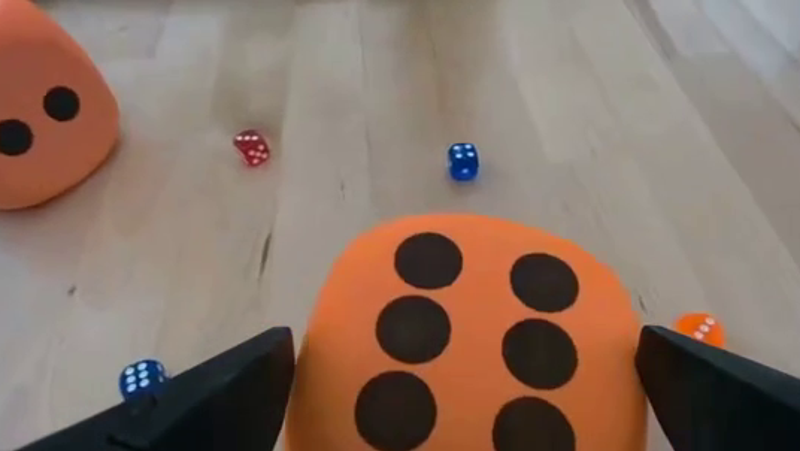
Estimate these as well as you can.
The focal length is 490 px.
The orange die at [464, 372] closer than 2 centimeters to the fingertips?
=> yes
